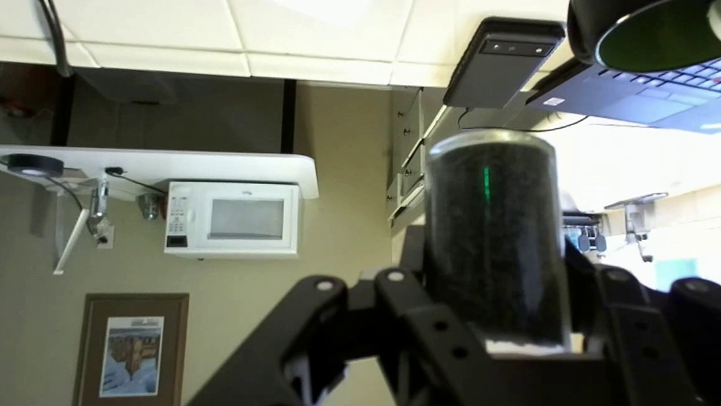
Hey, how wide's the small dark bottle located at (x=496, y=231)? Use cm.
4.2 centimetres
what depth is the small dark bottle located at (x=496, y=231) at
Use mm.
131 millimetres
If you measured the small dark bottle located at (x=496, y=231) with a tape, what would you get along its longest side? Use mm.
61 millimetres
